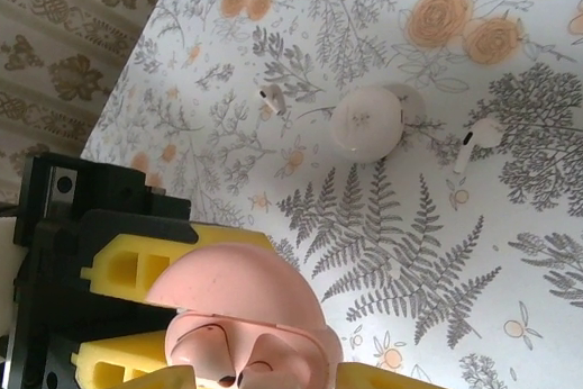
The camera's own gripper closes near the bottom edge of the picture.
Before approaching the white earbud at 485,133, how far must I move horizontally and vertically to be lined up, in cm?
11.9 right, then 1.5 up
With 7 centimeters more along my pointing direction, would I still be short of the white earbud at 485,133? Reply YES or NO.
YES.
